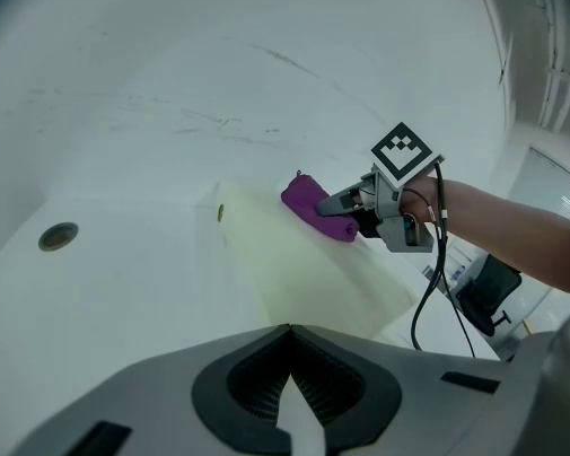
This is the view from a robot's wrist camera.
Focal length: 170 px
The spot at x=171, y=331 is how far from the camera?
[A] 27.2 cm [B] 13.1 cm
[B] 13.1 cm
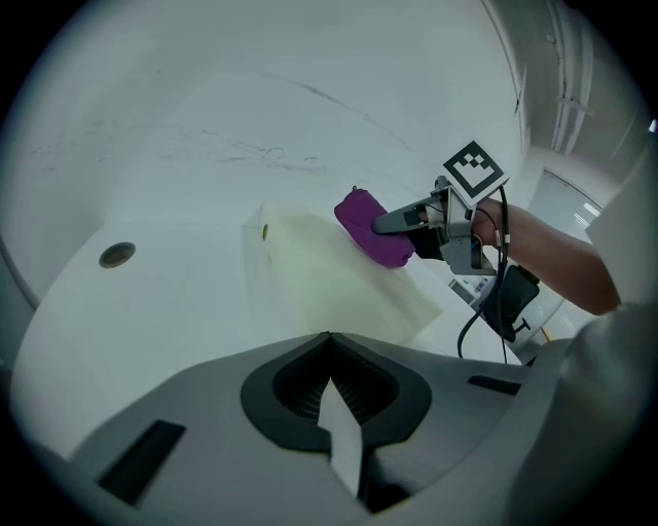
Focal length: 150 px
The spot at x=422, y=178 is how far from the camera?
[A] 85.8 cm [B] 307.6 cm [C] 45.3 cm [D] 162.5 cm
[C] 45.3 cm
